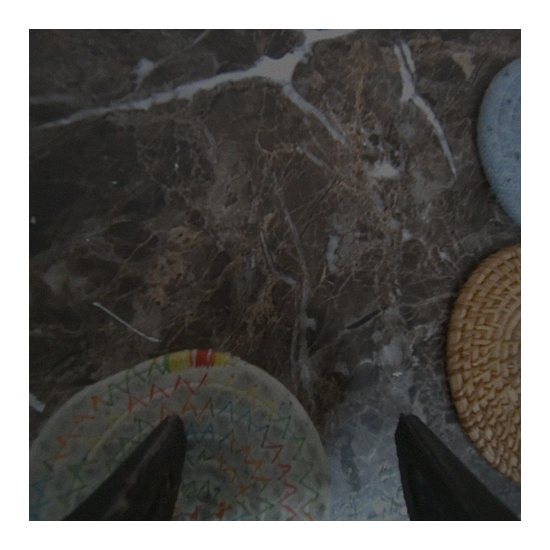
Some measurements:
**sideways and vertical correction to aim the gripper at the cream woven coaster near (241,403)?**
left: 1.7 cm / up: 0.2 cm

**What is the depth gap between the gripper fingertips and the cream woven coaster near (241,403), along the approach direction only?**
1.1 cm

